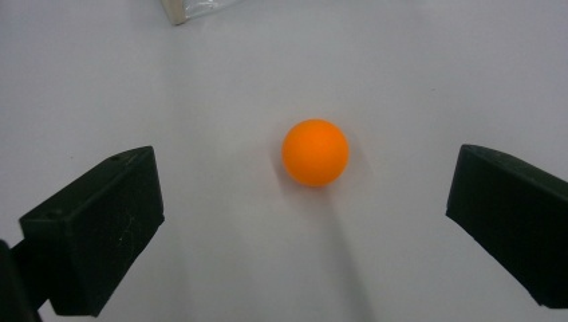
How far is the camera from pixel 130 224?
0.07 metres

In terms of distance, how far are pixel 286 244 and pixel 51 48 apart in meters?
0.24

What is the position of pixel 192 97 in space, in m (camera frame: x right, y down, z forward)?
(-0.066, -0.047, 0.213)

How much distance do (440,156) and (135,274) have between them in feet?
0.67

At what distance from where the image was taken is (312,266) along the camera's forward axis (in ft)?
0.56

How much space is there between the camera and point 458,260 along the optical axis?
17.0 centimetres

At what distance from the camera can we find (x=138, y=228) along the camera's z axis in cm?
7.7

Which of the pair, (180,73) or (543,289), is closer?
(543,289)

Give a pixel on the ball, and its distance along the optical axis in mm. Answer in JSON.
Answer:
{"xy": [315, 153], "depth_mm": 161}

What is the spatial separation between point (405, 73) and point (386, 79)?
1.6 cm

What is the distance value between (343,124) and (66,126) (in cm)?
19.7

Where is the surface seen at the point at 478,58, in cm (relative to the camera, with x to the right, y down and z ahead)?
(15.0, -7.9, 22.0)

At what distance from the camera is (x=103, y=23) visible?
0.24 m

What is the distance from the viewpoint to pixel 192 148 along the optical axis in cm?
19.9

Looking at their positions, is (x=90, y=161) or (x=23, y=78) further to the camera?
(x=23, y=78)

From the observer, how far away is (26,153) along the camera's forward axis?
199 mm

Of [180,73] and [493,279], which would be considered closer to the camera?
[493,279]

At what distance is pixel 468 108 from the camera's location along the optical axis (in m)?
0.21
